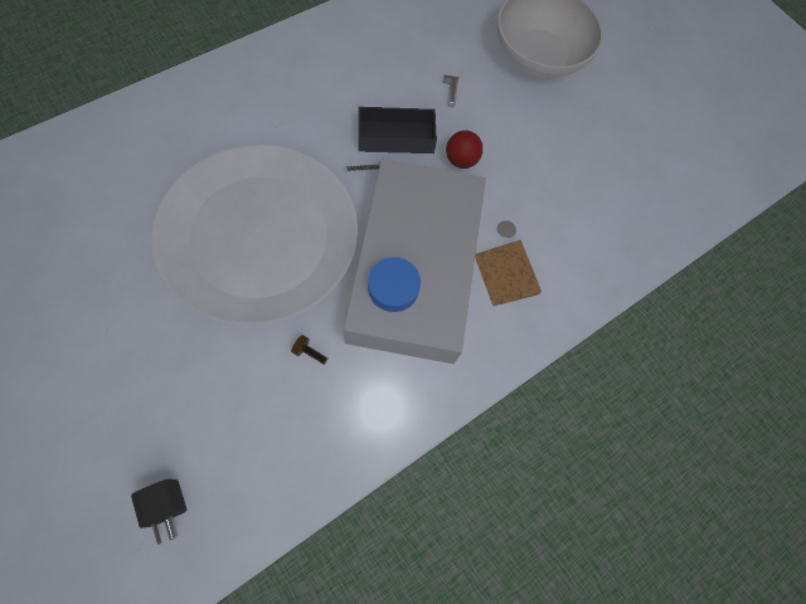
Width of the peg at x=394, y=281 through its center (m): 0.046
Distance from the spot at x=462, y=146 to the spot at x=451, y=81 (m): 0.116
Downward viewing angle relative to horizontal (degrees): 69
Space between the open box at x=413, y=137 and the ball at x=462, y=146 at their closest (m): 0.011
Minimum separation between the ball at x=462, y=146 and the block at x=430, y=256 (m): 0.026
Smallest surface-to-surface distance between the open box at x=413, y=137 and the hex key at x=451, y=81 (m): 0.029
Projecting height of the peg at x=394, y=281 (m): 0.016
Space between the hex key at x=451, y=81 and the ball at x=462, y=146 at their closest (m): 0.053
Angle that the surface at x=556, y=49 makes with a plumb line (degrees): 90
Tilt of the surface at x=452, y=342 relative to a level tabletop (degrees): 1
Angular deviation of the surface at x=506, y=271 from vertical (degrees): 80
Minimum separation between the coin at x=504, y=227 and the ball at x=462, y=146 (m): 0.067
